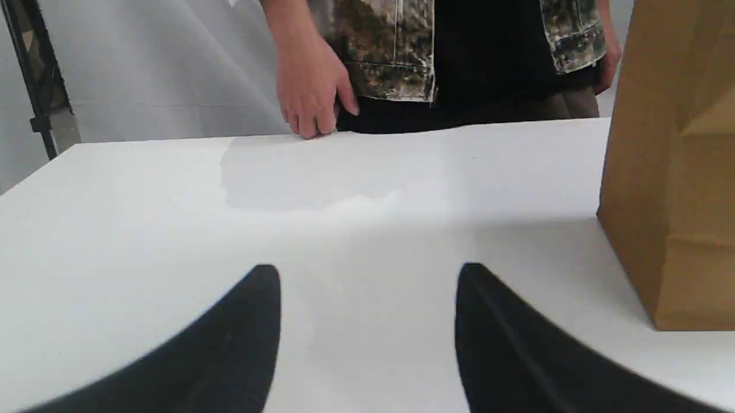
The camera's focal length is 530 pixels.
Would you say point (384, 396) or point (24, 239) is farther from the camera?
Point (24, 239), it's more distant.
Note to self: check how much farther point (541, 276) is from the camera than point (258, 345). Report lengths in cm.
Estimated 23.3 cm.
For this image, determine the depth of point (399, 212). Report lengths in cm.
Close to 42.3 cm.
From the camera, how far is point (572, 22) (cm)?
65.2 cm or so.
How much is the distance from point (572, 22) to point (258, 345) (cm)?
I'd say 66.7 cm.
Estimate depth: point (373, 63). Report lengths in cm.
Point (373, 63) sits about 60.3 cm away.
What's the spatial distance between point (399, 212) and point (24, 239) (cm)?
I'd say 30.8 cm.
